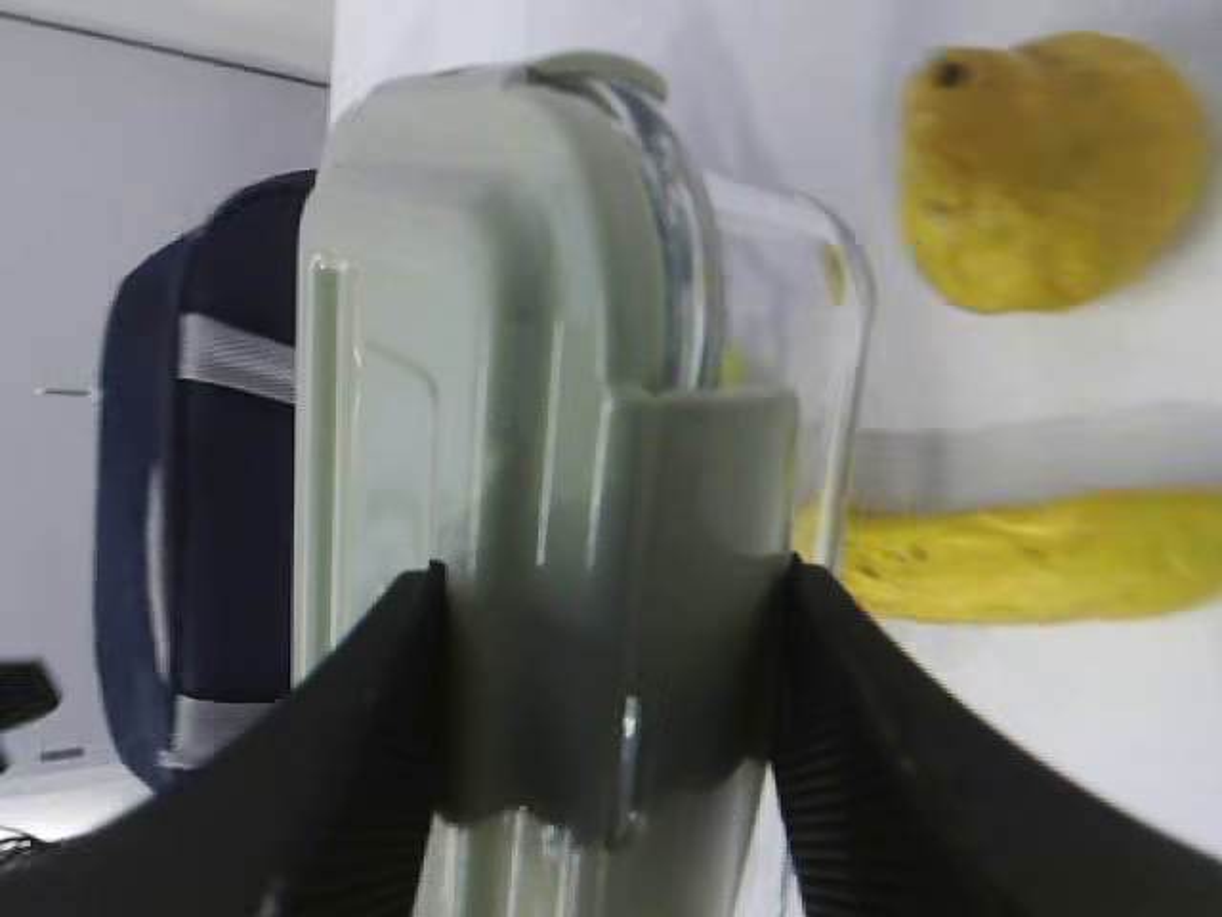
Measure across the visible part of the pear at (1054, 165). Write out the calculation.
True span ≈ 6.5 cm
Edges: (1050, 37), (1059, 310)
Span in the image = √((1059 − 1050)² + (310 − 37)²) = 273 px
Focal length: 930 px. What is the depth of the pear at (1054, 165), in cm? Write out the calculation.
Depth = focal length × true span ÷ span in the image = 930 × 6.5 ÷ 273 = 22.1 cm
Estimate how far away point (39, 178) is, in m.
0.962
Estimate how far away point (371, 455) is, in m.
0.131
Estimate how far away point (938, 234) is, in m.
0.238
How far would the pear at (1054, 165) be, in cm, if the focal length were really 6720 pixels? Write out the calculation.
Depth = focal length × true span ÷ span in the image = 6720 × 6.5 ÷ 273 = 160.0 cm
